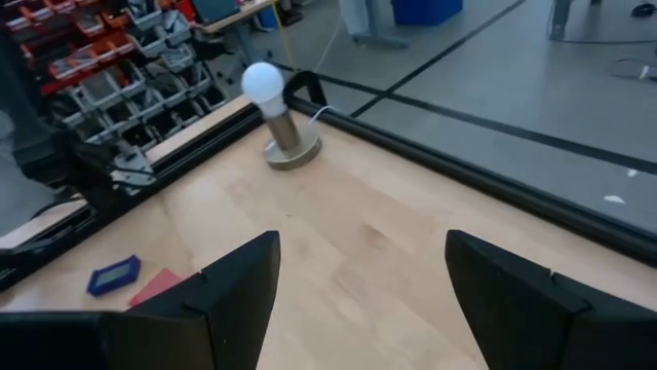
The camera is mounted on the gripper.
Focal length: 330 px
Do you think the spot at (486, 227) or the white ball seen at (265, 83) is closer to the camera?
1: the white ball seen at (265, 83)
2: the spot at (486, 227)
-> 2
Checking: how far is the spot at (242, 332) from my camera right now?
1: 11.2 cm
2: 16.8 cm
3: 7.4 cm
-> 3
If I'm looking through this camera, how far away is the spot at (158, 100)?
1: 197.5 cm
2: 429.7 cm
-> 1
What is the depth value of the spot at (240, 107)?
1: 42.5 cm
2: 73.8 cm
3: 128.0 cm
4: 222.1 cm
-> 2
Hey, which is nearer the camera, the spot at (137, 291) or the spot at (287, 99)?
1: the spot at (137, 291)
2: the spot at (287, 99)
-> 1
In this picture, how far from the camera is the spot at (609, 78)?
1: 47.1 cm
2: 91.3 cm
3: 343.9 cm
4: 177.2 cm
-> 4
